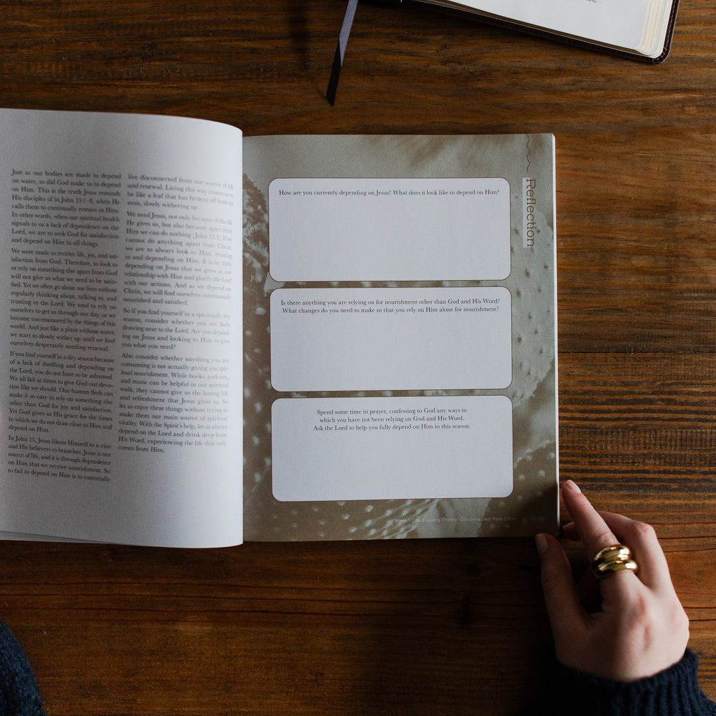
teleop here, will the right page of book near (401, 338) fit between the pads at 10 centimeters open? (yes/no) no
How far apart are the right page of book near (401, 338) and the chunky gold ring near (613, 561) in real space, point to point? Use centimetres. around 17.6 centimeters
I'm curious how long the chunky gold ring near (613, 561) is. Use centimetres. around 2.3 centimeters
